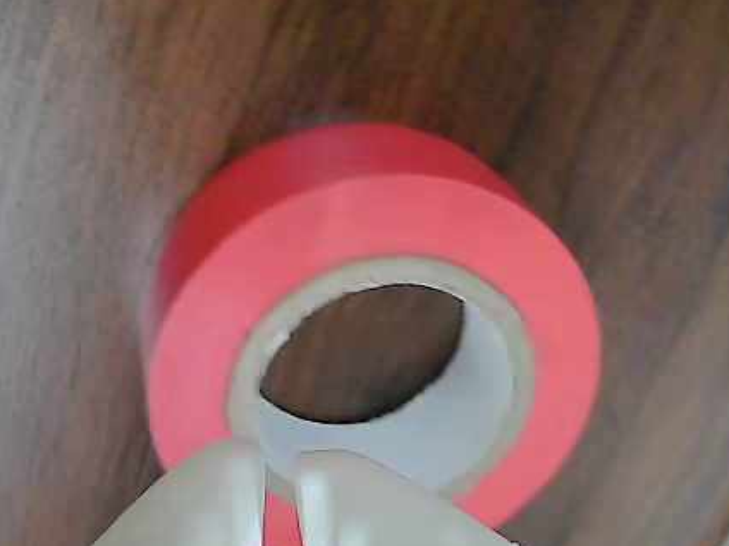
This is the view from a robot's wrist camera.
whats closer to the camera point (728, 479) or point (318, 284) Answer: Of point (728, 479) and point (318, 284), the camera is closer to point (318, 284).
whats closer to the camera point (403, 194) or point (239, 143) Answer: Of point (403, 194) and point (239, 143), the camera is closer to point (403, 194).
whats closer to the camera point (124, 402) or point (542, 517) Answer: Of point (124, 402) and point (542, 517), the camera is closer to point (124, 402).
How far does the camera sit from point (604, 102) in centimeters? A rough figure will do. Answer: Point (604, 102) sits 18 cm from the camera.
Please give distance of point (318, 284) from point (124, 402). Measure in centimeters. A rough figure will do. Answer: A string stretched from point (318, 284) to point (124, 402) would measure 7 cm.
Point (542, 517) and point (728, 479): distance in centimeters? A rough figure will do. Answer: Taking depth into account, point (542, 517) and point (728, 479) are 8 cm apart.
